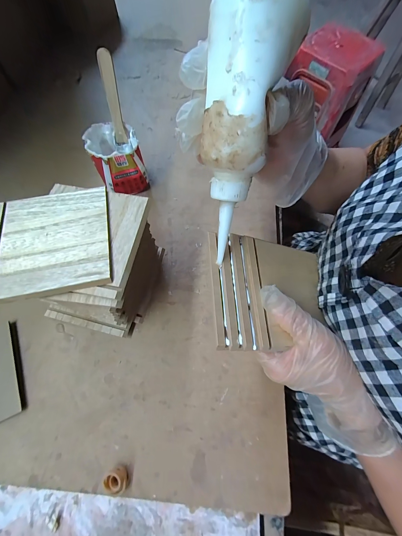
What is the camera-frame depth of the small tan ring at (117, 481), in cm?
21.6
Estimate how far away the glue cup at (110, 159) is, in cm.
33.0
